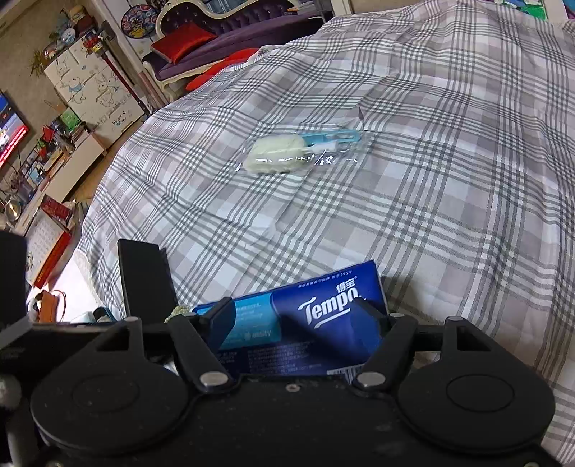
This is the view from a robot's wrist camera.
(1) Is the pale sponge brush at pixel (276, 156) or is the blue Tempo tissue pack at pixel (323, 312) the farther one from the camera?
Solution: It's the pale sponge brush.
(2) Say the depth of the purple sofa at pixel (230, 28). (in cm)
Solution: About 158.3 cm.
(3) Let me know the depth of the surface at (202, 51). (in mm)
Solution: Approximately 1389 mm.
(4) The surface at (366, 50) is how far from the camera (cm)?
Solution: Its depth is about 41.5 cm.
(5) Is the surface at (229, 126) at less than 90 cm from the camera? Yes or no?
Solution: Yes.
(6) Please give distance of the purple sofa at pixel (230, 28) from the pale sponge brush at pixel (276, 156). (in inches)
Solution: I get 79.7 in.
